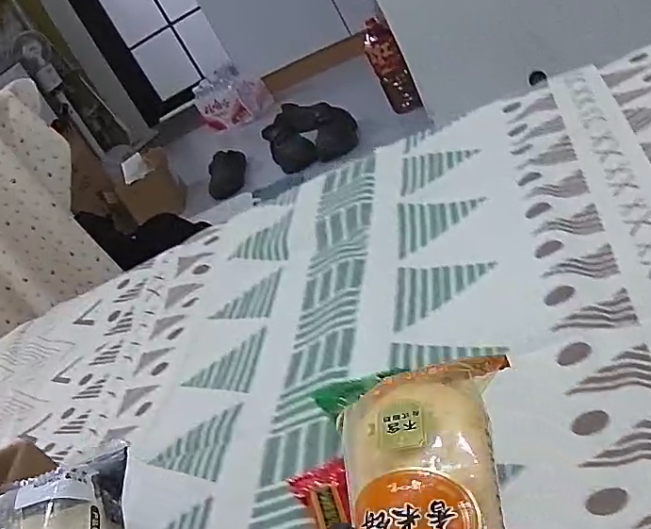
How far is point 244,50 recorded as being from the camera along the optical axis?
2.779m

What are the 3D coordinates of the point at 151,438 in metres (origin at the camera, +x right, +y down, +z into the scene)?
(-0.124, 0.117, 0.473)

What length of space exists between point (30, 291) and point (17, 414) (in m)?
0.382

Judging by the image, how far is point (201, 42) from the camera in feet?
10.670

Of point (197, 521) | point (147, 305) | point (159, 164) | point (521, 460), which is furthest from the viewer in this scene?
point (159, 164)

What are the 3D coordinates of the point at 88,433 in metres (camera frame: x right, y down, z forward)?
(-0.198, 0.131, 0.544)

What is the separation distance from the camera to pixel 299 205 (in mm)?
655

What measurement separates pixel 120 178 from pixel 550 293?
2.138m

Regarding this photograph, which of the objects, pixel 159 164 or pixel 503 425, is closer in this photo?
pixel 503 425

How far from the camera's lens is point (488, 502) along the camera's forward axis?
12.3 centimetres

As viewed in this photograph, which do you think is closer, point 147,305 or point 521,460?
point 521,460

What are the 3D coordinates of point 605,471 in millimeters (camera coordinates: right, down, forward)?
(117, 86, 270)

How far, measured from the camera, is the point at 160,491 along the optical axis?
41.7 cm

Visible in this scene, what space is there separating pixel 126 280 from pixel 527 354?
0.510 meters

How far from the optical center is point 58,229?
1.070m

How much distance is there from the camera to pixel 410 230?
0.516m

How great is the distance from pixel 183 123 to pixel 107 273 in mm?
2207

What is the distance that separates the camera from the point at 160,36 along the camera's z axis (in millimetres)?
3260

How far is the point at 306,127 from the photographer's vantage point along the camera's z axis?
2.100m

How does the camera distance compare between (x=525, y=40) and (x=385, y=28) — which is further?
(x=385, y=28)

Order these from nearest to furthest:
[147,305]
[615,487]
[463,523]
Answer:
[463,523]
[615,487]
[147,305]

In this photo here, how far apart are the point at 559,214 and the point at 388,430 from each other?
1.077 feet

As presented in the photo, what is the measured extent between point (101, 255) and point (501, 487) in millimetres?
942
